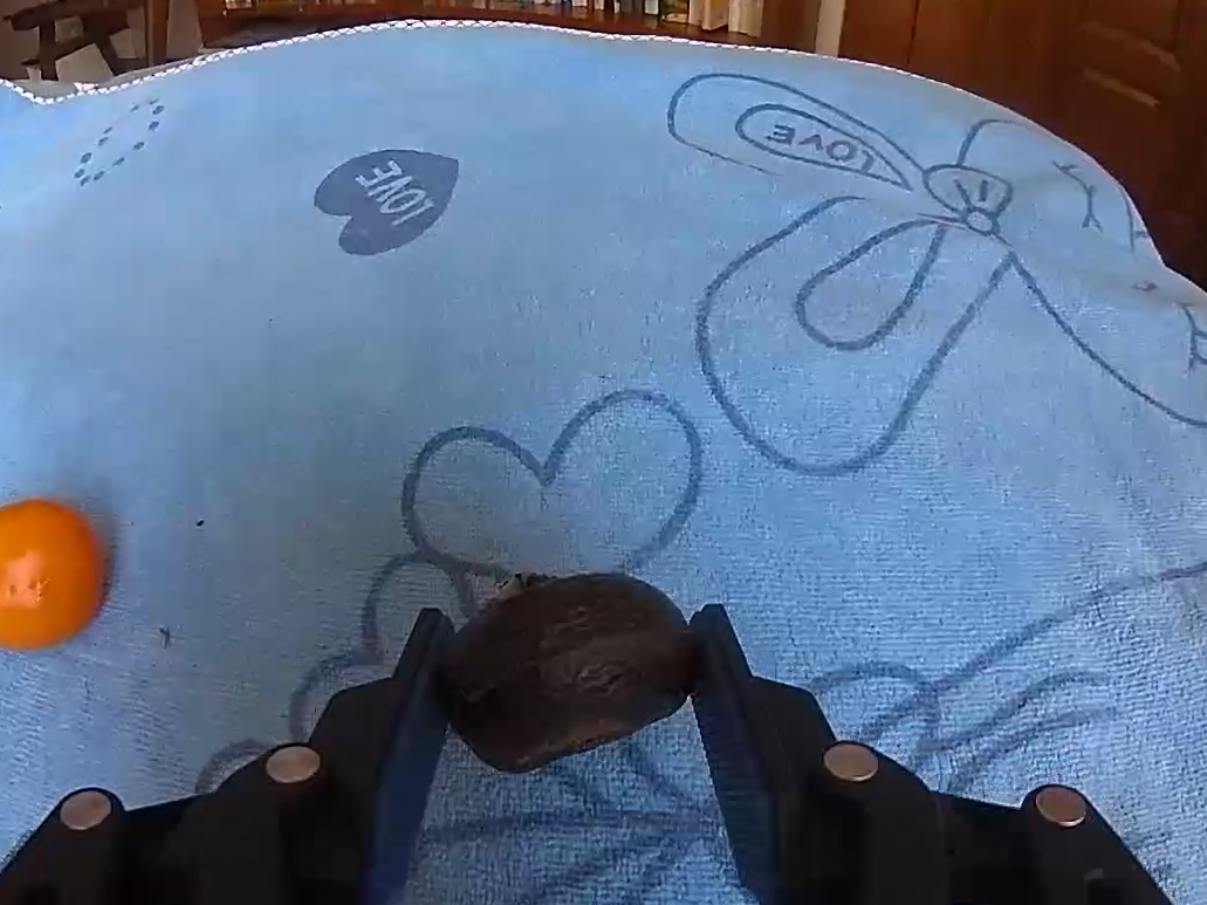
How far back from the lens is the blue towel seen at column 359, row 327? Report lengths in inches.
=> 9
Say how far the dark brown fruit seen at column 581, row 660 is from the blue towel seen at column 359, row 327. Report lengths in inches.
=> 6
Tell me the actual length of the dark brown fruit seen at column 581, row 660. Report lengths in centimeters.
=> 4
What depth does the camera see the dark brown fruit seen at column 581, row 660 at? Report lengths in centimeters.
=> 10
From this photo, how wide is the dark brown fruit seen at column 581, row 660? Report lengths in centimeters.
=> 3
